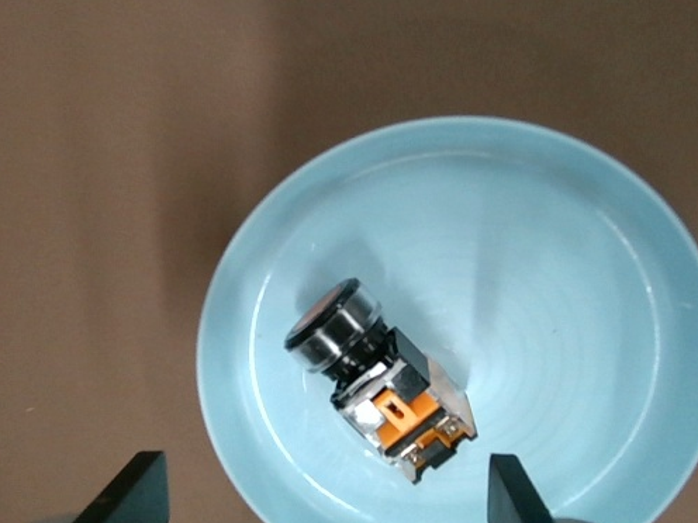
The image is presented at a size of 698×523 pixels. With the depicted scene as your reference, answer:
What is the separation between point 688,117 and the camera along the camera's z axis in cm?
18.6

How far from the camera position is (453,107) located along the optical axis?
19.3 centimetres

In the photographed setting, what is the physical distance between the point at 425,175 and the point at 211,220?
82 millimetres

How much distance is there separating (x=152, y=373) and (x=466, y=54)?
173 millimetres

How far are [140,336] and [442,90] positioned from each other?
0.152 m

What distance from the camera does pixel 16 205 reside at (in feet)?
0.705

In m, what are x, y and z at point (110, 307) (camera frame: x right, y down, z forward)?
(-0.096, 0.019, 0.221)

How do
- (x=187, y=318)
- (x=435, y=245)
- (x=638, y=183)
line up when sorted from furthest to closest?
(x=187, y=318)
(x=435, y=245)
(x=638, y=183)

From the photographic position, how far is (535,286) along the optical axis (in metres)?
0.198

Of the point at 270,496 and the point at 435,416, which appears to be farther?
the point at 270,496

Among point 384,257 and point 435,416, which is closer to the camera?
point 435,416

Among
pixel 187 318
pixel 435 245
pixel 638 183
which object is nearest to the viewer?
pixel 638 183

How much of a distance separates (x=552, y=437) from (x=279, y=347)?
113 millimetres

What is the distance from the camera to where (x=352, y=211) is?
194 millimetres

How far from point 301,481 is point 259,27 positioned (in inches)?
6.83

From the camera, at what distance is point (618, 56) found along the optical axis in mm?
184

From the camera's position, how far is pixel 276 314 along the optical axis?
0.679ft

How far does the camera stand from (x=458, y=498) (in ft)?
0.720

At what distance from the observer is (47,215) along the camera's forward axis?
21.5 cm

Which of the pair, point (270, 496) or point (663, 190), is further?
point (270, 496)

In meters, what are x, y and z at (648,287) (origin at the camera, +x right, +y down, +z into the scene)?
(0.107, 0.009, 0.190)

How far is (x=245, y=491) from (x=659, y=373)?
162 millimetres

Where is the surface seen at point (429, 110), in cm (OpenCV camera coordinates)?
(2.9, -5.3, 19.4)
